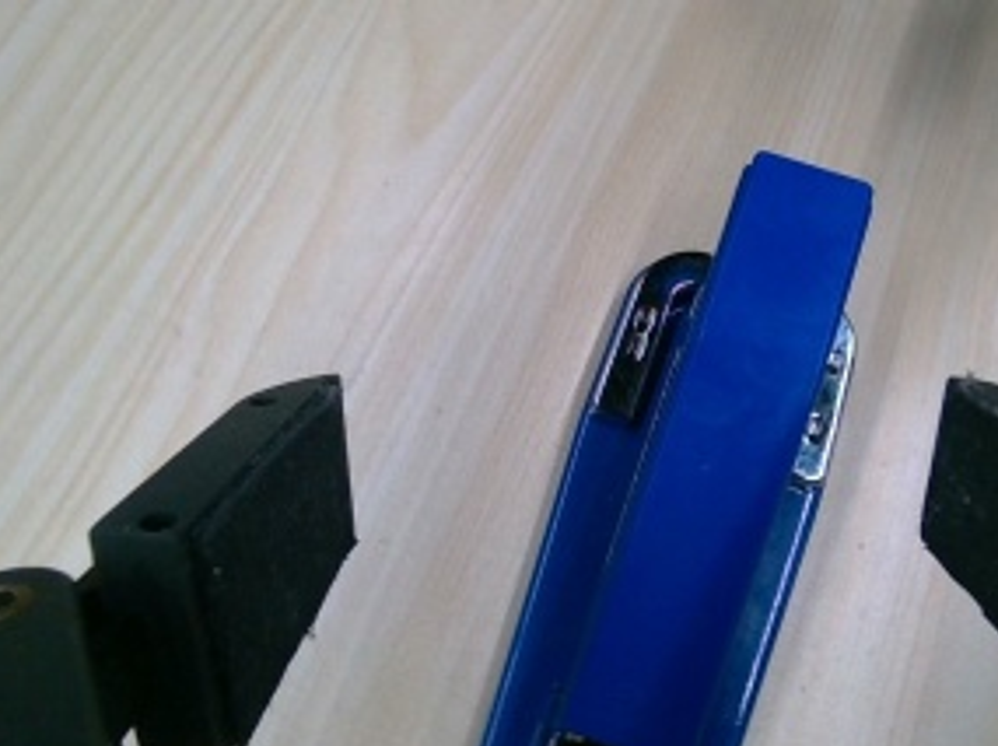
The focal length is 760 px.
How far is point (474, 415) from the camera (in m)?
0.183
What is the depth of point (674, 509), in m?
0.130
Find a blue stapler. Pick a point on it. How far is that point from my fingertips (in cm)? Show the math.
Where the fingertips would meet: at (661, 464), depth ≈ 11.2 cm
Blue stapler: at (702, 443), depth ≈ 13.0 cm
Ahead = object depth - fingertip depth = 13.0 - 11.2 = 1.8 cm
Right of the fingertips ≈ 0.9 cm
Down from the fingertips ≈ -0.3 cm
Distance = √(ahead² + right² + down²) = √(1.8² + 0.9² + (-0.3)²) = 2.0 cm
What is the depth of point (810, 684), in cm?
16.4
